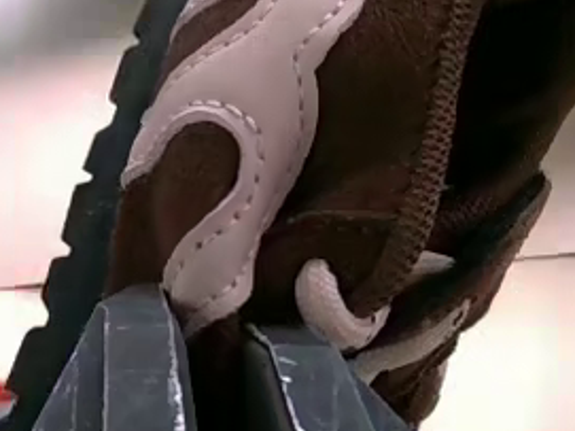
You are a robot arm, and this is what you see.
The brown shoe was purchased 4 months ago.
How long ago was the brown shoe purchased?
The brown shoe was purchased 4 months ago.
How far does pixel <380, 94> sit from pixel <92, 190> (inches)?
1.9 inches.
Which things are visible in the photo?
The photo shows a brown shoe with a dark sole, pale stitched trim and a light lace, two grey gripper fingers, a pale surface behind them, and a small red item at the left edge.
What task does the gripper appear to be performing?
The gripper appears to be grasping or handling a shoe.
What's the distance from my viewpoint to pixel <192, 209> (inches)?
4.0 inches.
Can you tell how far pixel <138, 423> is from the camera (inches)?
2.7 inches.
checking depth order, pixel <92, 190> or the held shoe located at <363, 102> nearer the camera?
The held shoe located at <363, 102>.
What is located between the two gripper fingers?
A part of the brown shoe is located between the two gripper fingers.
